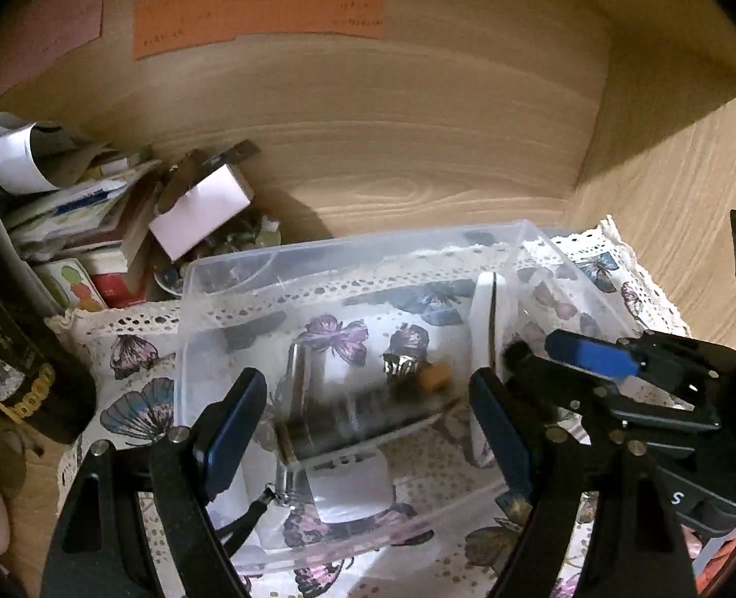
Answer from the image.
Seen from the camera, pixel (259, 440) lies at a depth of 0.16 meters.
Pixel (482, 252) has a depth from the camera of 0.25 meters.
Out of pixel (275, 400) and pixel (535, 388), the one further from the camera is pixel (275, 400).
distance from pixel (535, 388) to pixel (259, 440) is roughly 0.15 meters
